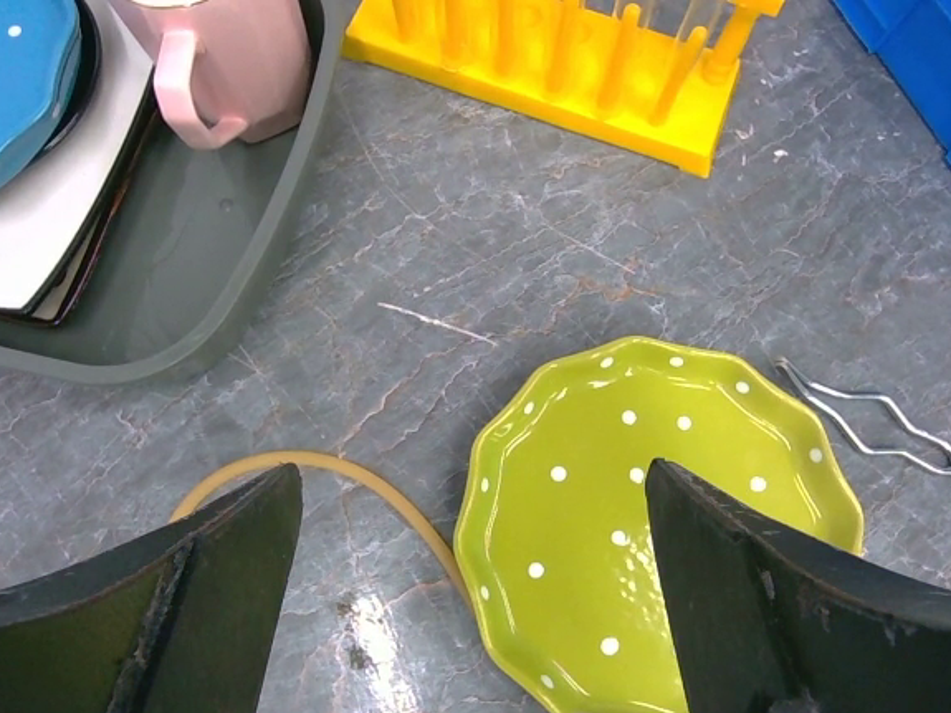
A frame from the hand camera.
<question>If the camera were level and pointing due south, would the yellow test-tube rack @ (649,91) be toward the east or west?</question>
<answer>West.</answer>
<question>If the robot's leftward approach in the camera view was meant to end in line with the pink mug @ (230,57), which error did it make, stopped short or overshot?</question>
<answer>Stopped short.</answer>
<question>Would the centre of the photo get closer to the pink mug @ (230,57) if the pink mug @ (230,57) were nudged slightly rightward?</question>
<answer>Yes.</answer>
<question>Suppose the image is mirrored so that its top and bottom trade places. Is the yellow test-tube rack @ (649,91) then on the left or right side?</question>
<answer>Right.</answer>
